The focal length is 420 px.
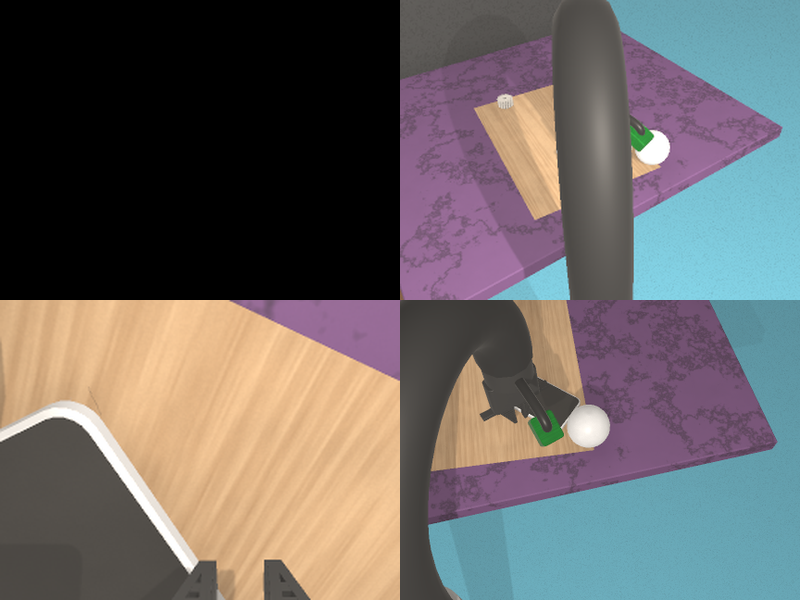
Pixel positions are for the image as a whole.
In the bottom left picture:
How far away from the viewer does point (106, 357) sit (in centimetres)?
11.4

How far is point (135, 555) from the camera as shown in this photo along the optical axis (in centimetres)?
13.5

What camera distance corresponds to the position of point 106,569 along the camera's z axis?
138mm

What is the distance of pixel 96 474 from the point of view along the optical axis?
122mm

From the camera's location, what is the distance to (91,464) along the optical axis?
12.0cm

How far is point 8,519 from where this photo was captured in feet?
0.43

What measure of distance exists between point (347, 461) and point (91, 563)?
86 mm

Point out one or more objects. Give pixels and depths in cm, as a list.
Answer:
- phone (73, 550): 13.6 cm

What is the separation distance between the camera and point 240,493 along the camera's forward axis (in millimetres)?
130

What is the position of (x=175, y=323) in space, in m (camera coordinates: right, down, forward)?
(-0.006, -0.032, 0.108)

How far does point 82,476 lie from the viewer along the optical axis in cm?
12.2

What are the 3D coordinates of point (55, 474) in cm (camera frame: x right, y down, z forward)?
(-4.0, 0.7, 12.3)
